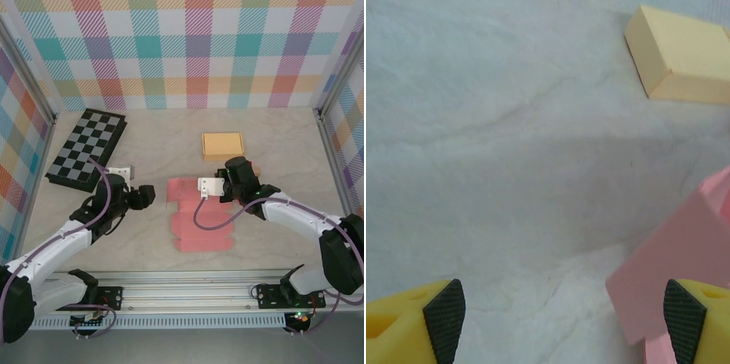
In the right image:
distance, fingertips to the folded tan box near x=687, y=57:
0.345 m
